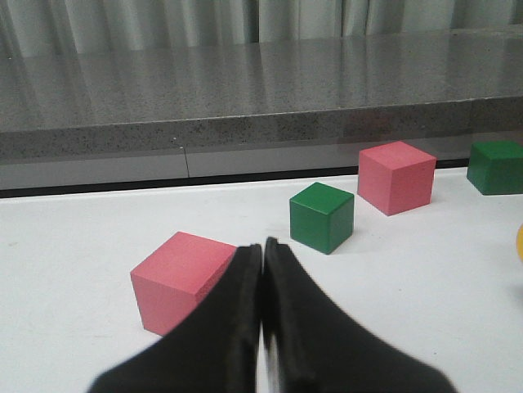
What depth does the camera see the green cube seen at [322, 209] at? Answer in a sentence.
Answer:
The camera sees the green cube seen at [322, 209] at a depth of 381 millimeters.
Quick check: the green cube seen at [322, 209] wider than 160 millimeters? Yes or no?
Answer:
No.
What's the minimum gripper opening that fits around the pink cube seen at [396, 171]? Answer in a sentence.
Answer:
Measured across, the pink cube seen at [396, 171] comes to 80 millimeters.
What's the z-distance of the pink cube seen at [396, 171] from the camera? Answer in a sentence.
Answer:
The camera sees the pink cube seen at [396, 171] at a depth of 427 millimeters.
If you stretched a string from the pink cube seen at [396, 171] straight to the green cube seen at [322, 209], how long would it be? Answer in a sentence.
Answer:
Measured point to point, the pink cube seen at [396, 171] and the green cube seen at [322, 209] are 104 millimeters apart.
